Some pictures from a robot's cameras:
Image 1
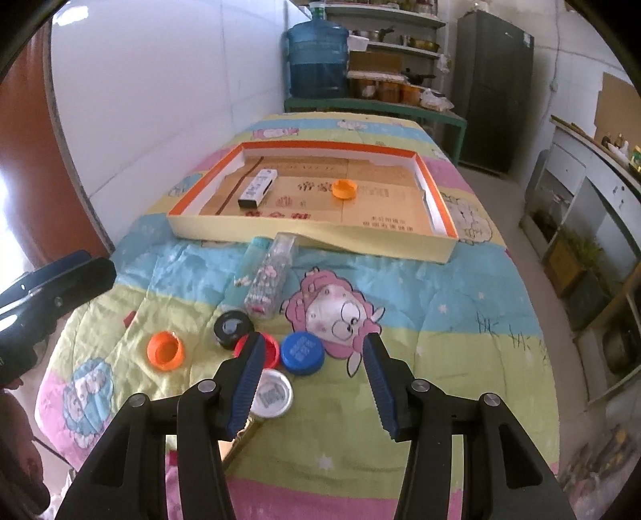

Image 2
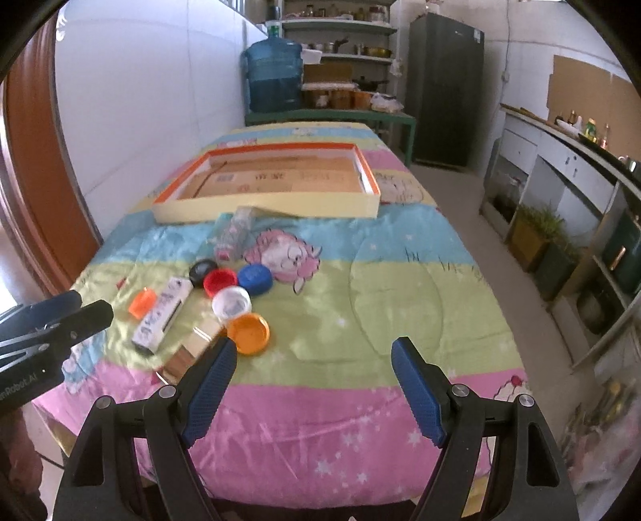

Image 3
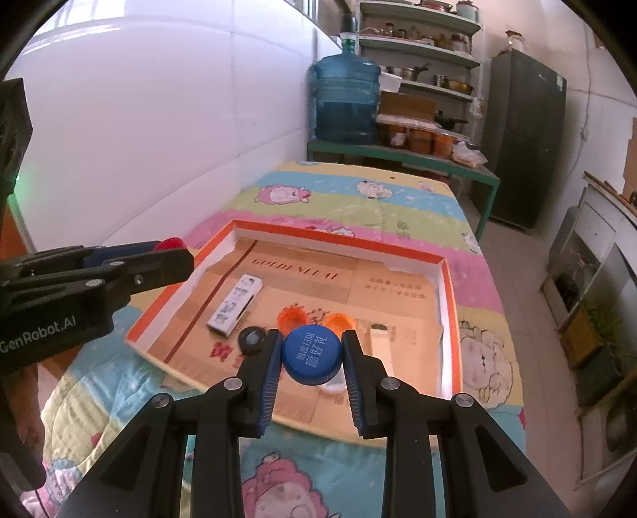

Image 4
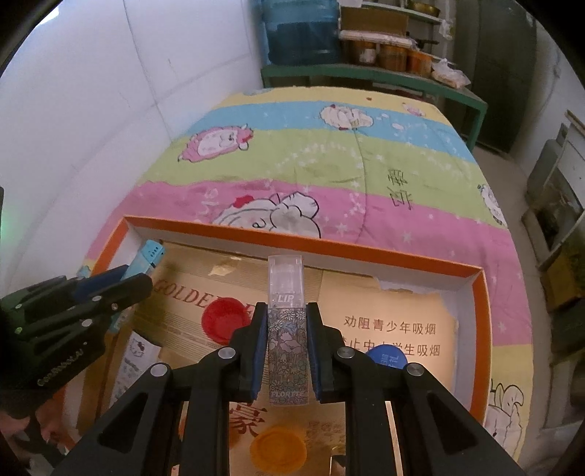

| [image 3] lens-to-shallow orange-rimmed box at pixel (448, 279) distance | 9.8 inches |
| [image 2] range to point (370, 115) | 37.3 inches |
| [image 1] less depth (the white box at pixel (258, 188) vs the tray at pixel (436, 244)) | the tray |
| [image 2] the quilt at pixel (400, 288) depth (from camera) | 8.3 inches |
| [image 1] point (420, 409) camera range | 2.6 inches |
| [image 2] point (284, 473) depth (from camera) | 4.2 inches |
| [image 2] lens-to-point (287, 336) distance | 7.0 inches |
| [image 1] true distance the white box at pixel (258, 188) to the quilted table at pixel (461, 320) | 10.4 inches |
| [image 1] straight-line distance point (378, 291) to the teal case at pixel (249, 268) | 4.4 inches |
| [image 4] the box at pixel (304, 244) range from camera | 5.6 inches |
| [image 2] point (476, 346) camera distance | 6.5 inches |
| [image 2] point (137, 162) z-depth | 13.4 inches |
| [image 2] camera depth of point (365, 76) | 67.7 inches |
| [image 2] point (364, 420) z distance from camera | 5.2 inches |
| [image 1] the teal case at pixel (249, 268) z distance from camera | 8.1 inches |
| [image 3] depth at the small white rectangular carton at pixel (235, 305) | 9.5 inches |
